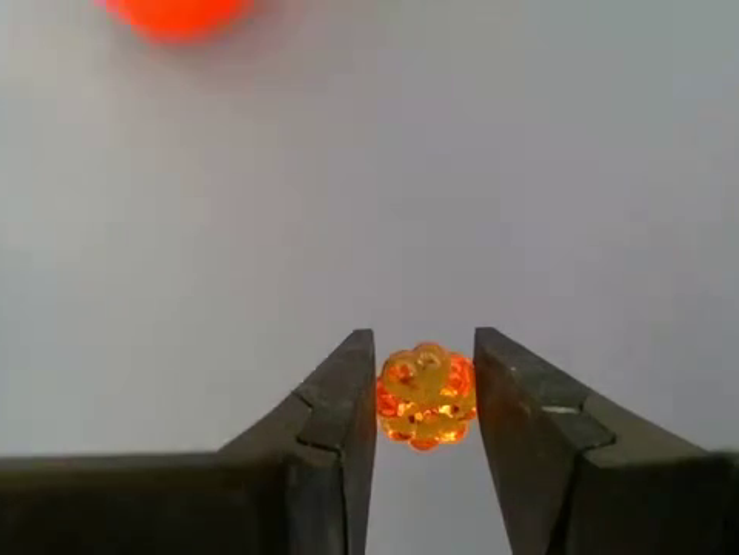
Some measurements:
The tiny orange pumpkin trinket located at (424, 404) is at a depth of 9.8 cm.
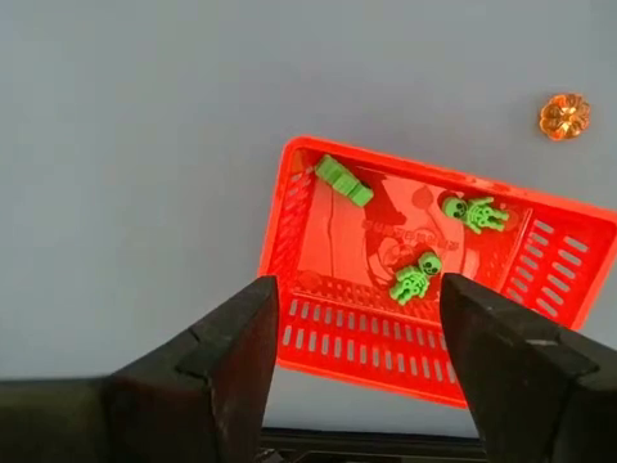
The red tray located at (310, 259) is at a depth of 24.4 cm.
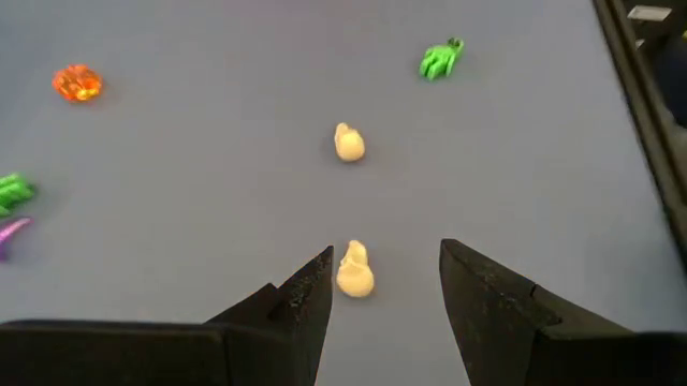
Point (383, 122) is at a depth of 20.0 cm.
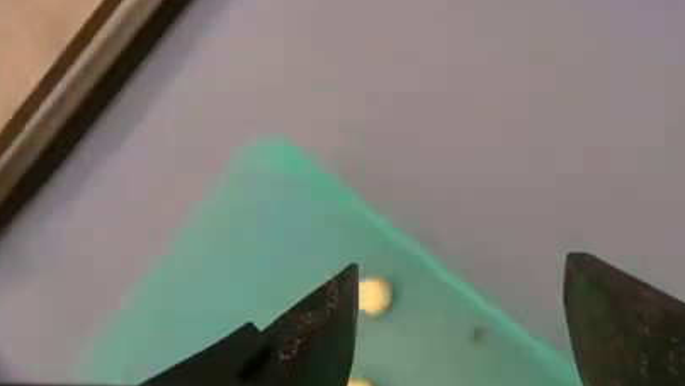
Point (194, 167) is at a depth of 31.2 cm.
